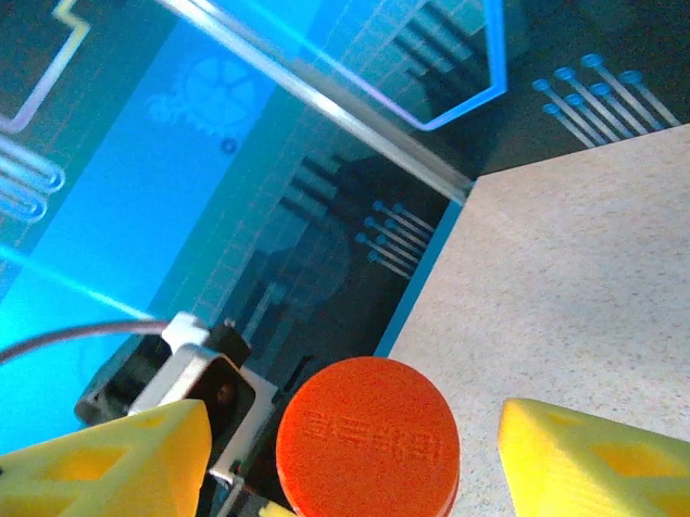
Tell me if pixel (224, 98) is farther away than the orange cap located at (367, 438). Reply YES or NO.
YES
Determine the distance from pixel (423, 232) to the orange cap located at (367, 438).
790 millimeters
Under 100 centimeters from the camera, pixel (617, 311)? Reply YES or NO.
YES
